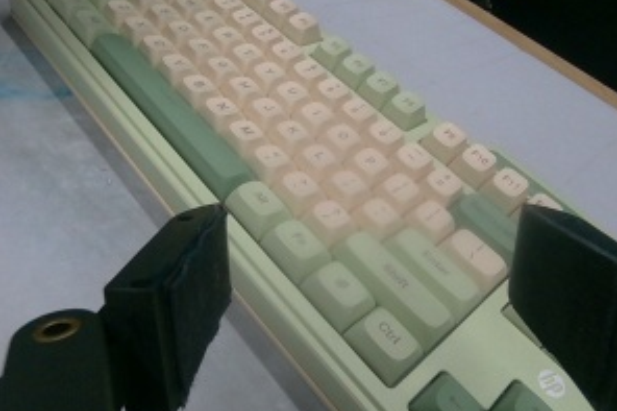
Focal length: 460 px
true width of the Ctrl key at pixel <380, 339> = 0.8 inches
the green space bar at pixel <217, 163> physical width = 0.7 inches
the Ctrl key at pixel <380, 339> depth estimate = 5.9 inches
